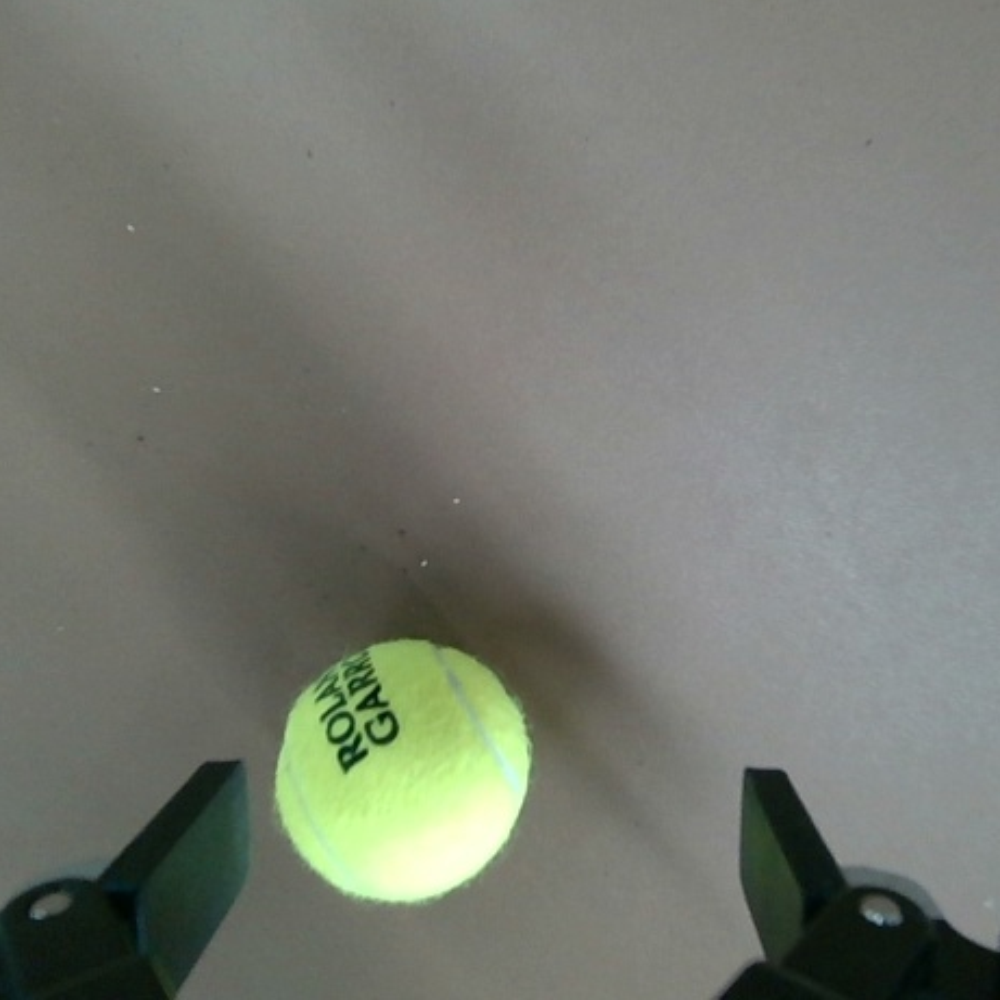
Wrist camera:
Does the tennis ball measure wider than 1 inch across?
Yes
